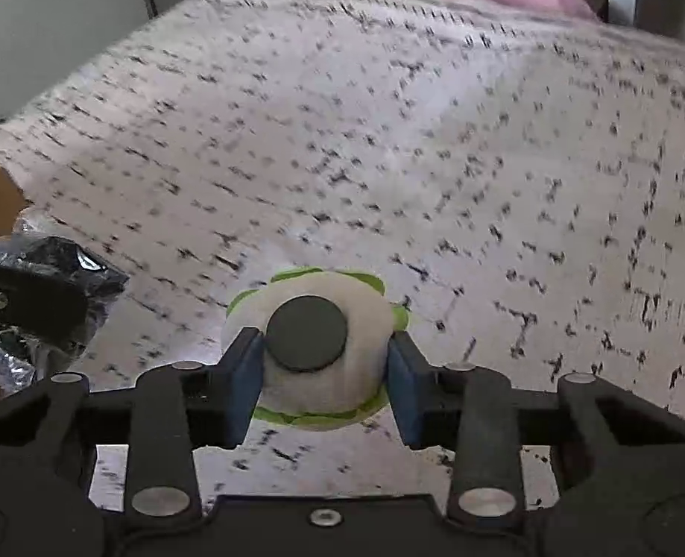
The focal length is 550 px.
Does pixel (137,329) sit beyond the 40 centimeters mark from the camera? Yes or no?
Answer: No
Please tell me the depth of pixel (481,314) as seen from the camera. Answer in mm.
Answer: 276 millimeters
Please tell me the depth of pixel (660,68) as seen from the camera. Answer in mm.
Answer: 402 millimeters
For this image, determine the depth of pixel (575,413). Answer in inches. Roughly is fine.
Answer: 3 inches
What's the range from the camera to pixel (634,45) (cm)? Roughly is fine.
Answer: 43 centimeters
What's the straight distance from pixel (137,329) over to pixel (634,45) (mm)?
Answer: 474 millimeters
